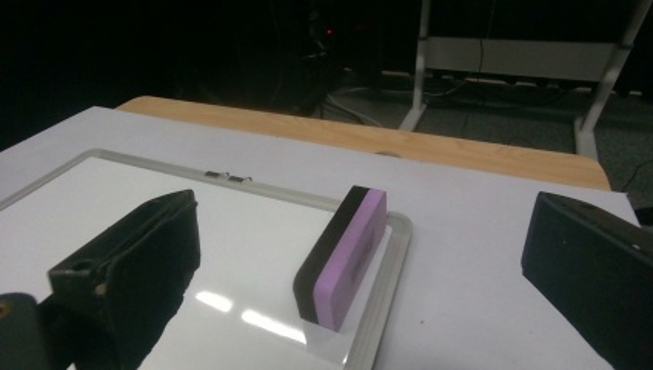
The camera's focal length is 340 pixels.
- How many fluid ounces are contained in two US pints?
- Two US pints contain 32 US fluid ounces.
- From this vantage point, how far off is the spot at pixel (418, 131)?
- roughly 174.7 cm
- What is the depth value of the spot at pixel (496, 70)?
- roughly 153.6 cm
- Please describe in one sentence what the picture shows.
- A purple and black eraser stands on a framed whiteboard lying on a white-covered table, with two dark gripper fingers on either side of it.
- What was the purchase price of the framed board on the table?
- The photograph cannot reveal that.
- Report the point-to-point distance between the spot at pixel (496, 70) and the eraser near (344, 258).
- roughly 163.0 cm
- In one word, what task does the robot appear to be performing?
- Wiping
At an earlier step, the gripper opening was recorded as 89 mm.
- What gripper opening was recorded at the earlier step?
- 89 mm
